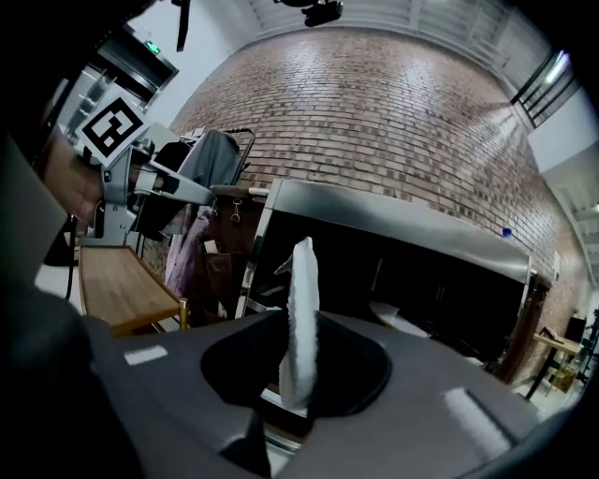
point <223, 166> distance from lens: 26.5 in
less depth (point <239, 244> vs point <182, 255>): point <239, 244>
measured distance point <182, 255> to point <299, 141>: 37.2 in
point <223, 187> to point <255, 288> straight line: 12.1 in
